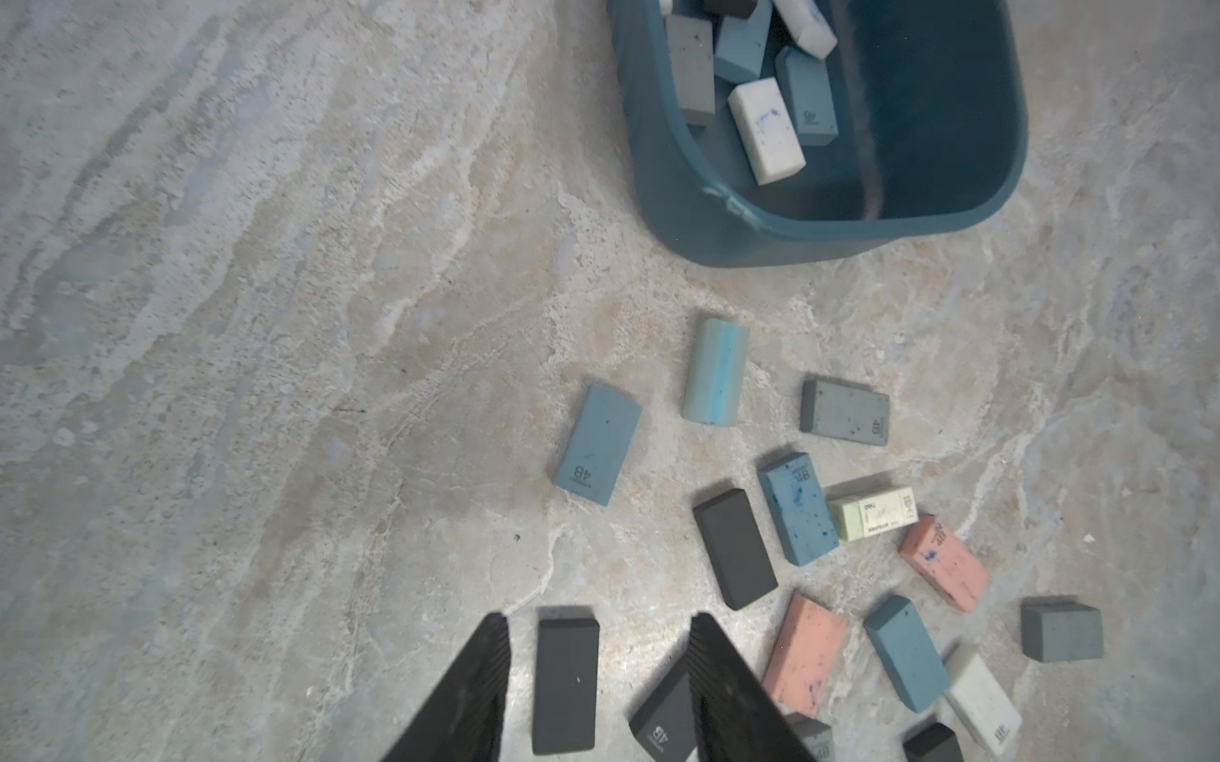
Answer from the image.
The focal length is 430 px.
Which would survive longer if the image were gradually cropped from the left: the black eraser near (566, 680) or the cream eraser near (871, 515)?

the cream eraser

If you removed whichever of the cream eraser near (871, 515) or the black eraser near (566, 680) is further right in the image, which would remain?

the black eraser

